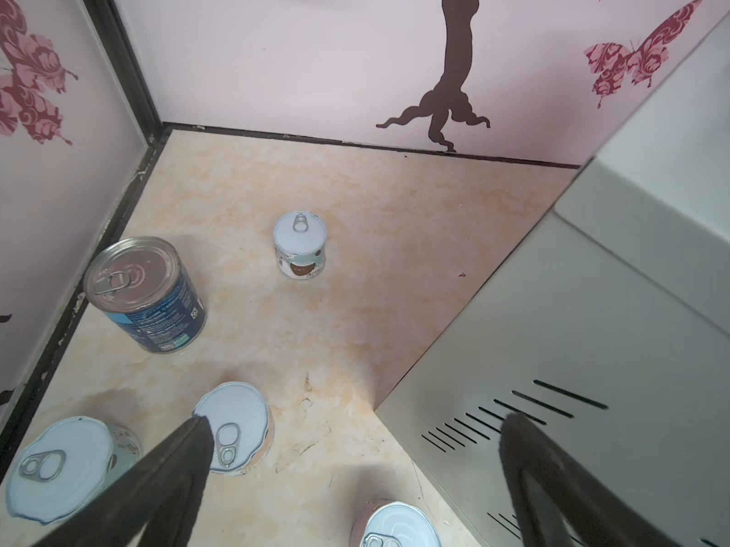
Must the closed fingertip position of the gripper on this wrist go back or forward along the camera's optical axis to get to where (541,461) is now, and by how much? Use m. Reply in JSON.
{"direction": "back", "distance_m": 0.017}

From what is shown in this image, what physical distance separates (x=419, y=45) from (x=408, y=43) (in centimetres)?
2.3

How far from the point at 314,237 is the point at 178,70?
41.9 cm

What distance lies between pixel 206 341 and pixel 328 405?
173 mm

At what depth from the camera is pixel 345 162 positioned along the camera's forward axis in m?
0.606

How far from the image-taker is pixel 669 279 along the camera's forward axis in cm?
9.3

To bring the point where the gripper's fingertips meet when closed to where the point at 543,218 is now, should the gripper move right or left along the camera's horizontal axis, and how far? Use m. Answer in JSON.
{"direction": "right", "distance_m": 0.067}

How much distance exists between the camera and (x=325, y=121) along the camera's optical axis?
634mm

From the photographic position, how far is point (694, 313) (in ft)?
0.304

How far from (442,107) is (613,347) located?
0.633m

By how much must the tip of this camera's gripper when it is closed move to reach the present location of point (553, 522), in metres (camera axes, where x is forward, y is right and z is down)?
(-0.013, 0.052, 0.012)

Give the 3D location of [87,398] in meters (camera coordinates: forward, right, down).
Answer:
(0.333, -0.309, 0.129)

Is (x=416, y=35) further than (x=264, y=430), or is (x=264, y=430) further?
(x=416, y=35)

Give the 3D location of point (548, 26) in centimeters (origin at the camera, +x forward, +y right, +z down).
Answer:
(54.3, 32.6, -41.3)

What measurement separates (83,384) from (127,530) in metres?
0.393

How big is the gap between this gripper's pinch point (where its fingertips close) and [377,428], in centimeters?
30.1

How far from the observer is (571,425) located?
15.2cm

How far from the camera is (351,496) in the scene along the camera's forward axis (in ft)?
1.091

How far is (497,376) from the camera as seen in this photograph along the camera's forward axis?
0.172 m

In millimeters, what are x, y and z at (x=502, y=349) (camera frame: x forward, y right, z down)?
(159, 69, 35)

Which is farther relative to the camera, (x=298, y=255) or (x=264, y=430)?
(x=298, y=255)

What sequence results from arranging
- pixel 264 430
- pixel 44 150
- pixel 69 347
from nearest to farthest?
pixel 264 430
pixel 69 347
pixel 44 150

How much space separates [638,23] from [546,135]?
21.4 centimetres

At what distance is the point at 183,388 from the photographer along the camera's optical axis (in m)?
0.356

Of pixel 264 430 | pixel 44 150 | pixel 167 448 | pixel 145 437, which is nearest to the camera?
pixel 167 448

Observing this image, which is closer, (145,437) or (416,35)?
(145,437)

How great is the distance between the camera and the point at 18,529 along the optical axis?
0.276m
